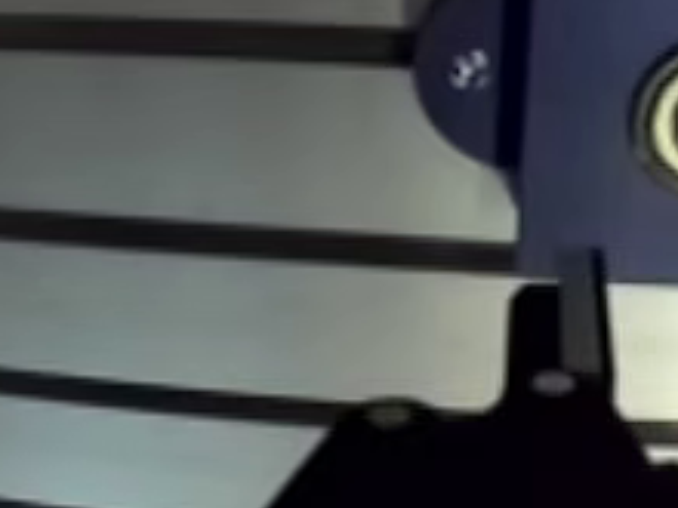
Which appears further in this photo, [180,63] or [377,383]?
[377,383]

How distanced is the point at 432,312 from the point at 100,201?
0.082 m

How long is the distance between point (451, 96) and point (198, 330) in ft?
0.306

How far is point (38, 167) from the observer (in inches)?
10.70

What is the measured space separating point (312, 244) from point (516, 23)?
80 mm

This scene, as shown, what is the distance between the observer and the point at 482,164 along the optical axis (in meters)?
0.241

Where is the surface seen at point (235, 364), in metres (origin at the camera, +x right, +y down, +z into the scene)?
(-0.026, 0.027, 0.293)

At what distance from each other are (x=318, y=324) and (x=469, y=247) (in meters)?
0.041

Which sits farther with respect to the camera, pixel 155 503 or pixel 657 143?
pixel 155 503

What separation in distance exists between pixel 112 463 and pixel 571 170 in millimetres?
163

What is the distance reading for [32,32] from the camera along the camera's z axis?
0.260 metres

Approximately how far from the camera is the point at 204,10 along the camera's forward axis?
0.800ft

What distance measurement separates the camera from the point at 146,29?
25.5 cm

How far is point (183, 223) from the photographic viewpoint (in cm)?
28.1

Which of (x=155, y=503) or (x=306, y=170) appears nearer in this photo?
(x=306, y=170)

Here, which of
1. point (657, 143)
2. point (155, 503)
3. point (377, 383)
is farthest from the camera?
point (155, 503)

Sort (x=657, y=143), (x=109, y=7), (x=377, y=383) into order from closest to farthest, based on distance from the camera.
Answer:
1. (x=657, y=143)
2. (x=109, y=7)
3. (x=377, y=383)

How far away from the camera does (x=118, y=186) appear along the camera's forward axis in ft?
0.888

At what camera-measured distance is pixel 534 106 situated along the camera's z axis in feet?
0.714

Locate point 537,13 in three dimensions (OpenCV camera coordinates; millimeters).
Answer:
(35, -43, 207)

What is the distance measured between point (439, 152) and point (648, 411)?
83mm

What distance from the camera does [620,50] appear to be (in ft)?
0.684

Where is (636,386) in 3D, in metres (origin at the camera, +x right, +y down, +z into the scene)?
(0.071, 0.032, 0.277)
